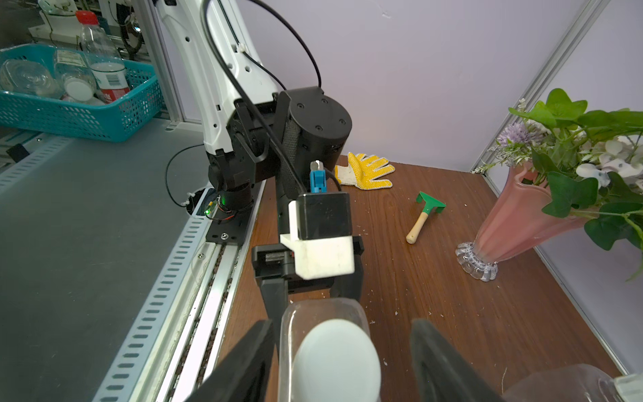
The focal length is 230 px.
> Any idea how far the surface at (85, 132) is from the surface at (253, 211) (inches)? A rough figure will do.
Approximately 19 in.
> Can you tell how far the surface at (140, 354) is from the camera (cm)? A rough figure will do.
Approximately 33 cm.
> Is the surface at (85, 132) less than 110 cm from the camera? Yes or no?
Yes.
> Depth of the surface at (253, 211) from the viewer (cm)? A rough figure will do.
Approximately 54 cm.
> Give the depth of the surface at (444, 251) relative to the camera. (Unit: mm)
Approximately 534 mm.
